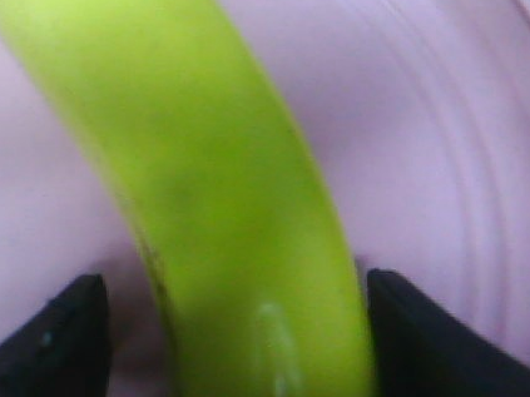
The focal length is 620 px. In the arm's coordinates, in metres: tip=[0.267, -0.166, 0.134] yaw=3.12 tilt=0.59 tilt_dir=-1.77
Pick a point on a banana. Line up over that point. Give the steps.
Banana: pixel (211, 221)
Spot straight below the gripper: (234, 347)
Gap right in the image: about -0.008 m
Gap up in the image: about 0.020 m
Image right, in the arm's axes = (cos(yaw), sin(yaw)) = (cos(3.12), sin(3.12)) = (-1.000, 0.022)
Image up, in the arm's axes = (-sin(yaw), cos(yaw)) = (-0.022, -1.000)
Move = gap right * image right + gap up * image up = -0.008 * (-1.000, 0.022) + 0.020 * (-0.022, -1.000) = (0.008, -0.020) m
Goal = tip + move = (0.267, -0.166) + (0.008, -0.020) = (0.275, -0.186) m
Distance to move = sqrt(0.008^2 + (-0.020)^2) = 0.022 m
Lined up to begin with (within 0.02 m)? 0.022 >= 0.02, so no
